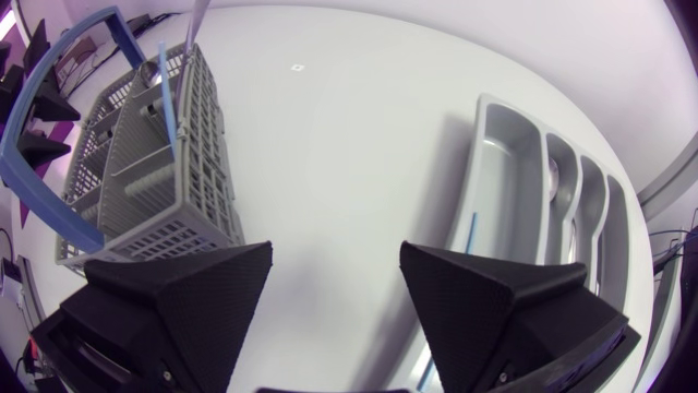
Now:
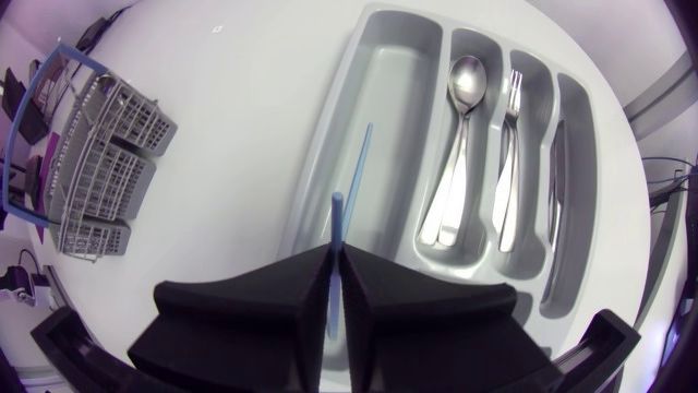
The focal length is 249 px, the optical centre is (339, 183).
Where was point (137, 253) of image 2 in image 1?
hidden
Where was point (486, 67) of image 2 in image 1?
[560, 168]
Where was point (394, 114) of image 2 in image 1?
[493, 205]
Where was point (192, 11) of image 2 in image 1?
[261, 40]
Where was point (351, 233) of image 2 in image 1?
hidden
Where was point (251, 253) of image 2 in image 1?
[347, 338]
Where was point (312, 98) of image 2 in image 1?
[420, 177]
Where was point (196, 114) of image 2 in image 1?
[275, 159]
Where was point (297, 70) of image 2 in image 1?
[401, 142]
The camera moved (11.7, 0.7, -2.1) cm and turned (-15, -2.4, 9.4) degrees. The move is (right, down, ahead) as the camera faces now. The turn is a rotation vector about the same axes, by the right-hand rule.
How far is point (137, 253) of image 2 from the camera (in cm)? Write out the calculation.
Same point in image 1: hidden, so can't triangulate
Estimated depth ≈ 24.2 cm
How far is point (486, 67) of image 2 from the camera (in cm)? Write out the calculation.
Same point in image 1: (560, 168)
Lens distortion: too large to triangulate
Estimated depth ≈ 20.8 cm
